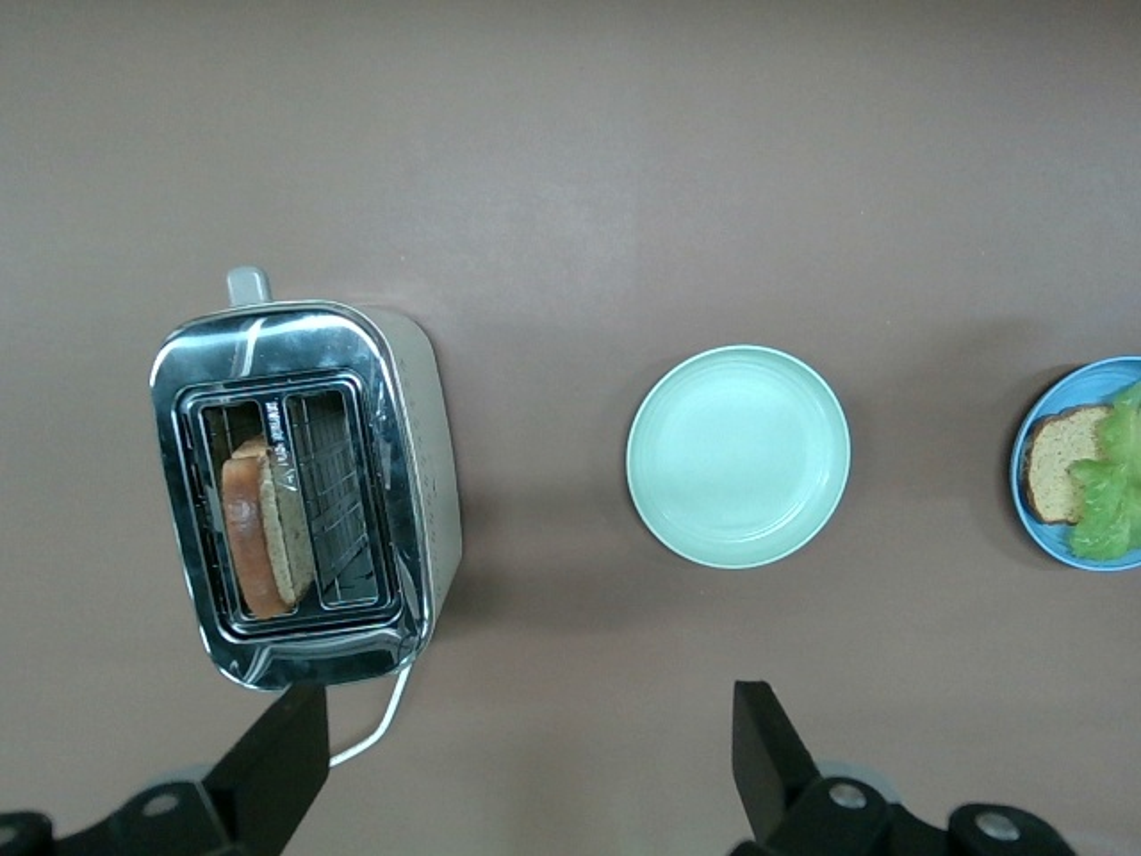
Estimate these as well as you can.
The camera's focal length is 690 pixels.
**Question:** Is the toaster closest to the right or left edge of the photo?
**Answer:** left

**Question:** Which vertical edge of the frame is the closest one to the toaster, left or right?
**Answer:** left

